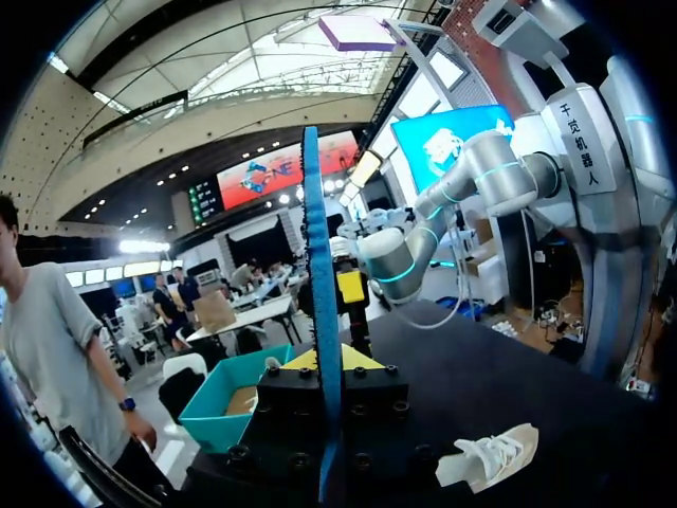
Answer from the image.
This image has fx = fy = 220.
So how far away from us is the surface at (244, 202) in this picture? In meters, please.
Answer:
Its depth is about 6.185 meters.
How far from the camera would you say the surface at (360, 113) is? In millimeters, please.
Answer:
Close to 5497 millimeters.
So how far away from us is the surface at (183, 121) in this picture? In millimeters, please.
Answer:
Somewhere near 3823 millimeters.
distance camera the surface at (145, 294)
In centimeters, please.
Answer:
It's 441.6 centimeters away.
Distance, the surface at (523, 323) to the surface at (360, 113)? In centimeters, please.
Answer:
That's roughly 637.7 centimeters.
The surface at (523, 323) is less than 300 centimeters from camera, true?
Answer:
yes
